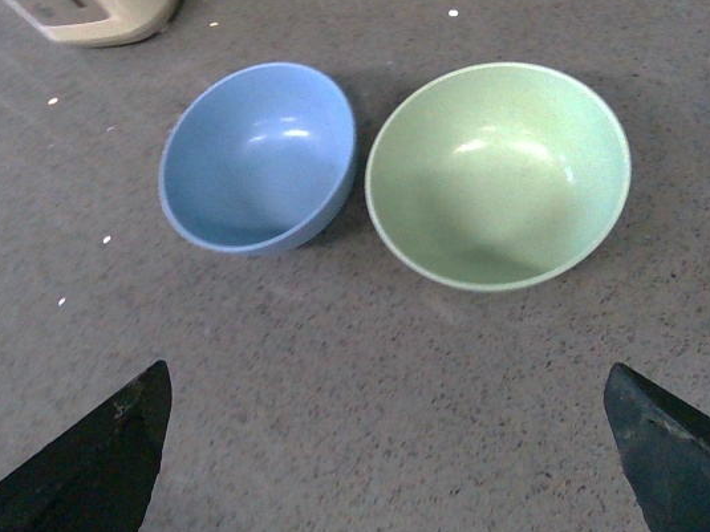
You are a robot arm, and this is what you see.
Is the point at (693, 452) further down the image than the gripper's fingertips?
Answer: yes
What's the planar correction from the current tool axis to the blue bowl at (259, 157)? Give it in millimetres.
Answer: left: 61 / down: 58
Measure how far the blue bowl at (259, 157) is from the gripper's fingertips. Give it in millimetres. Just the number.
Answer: 300
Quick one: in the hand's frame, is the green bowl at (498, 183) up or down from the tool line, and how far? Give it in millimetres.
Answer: down: 54
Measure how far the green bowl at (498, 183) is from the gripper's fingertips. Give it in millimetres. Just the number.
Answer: 254
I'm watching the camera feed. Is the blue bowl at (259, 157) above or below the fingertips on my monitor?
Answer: above
